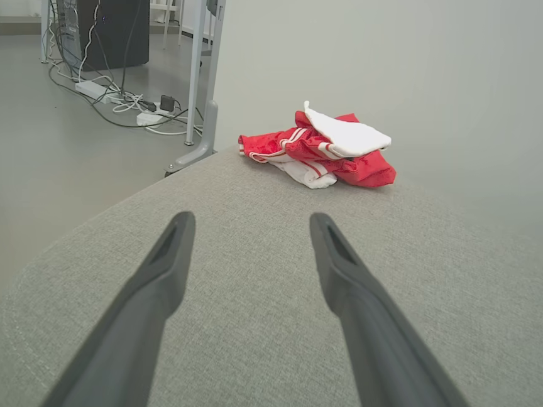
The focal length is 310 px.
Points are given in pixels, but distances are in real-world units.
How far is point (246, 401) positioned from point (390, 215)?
10.52 inches

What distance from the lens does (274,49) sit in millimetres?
835

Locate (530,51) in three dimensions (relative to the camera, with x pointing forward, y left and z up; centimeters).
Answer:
(58.5, -50.0, 29.4)

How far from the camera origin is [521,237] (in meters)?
0.399

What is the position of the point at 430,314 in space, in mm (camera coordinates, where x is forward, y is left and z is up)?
(259, -133, -93)

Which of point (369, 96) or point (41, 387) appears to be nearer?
point (41, 387)

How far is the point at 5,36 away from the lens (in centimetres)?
208.7

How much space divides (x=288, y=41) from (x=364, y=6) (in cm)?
20.3

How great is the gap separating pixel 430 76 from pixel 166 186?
24.85 inches

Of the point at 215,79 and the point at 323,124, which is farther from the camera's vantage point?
the point at 215,79

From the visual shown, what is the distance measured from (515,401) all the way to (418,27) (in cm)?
70.0

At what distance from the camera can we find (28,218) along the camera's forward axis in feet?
2.499

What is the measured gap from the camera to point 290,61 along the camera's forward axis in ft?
2.712

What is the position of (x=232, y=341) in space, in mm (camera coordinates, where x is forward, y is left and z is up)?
(218, 27, -98)

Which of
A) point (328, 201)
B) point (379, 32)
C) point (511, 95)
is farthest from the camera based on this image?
point (379, 32)

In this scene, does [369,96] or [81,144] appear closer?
[369,96]

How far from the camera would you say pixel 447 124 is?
705mm

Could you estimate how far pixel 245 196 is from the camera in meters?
0.358

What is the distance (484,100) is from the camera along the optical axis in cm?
65.3

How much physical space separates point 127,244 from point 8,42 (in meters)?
2.673

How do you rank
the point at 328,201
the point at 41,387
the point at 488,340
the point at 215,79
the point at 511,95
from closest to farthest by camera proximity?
the point at 41,387 → the point at 488,340 → the point at 328,201 → the point at 511,95 → the point at 215,79

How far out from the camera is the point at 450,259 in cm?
32.4

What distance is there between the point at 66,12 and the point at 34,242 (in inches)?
58.69
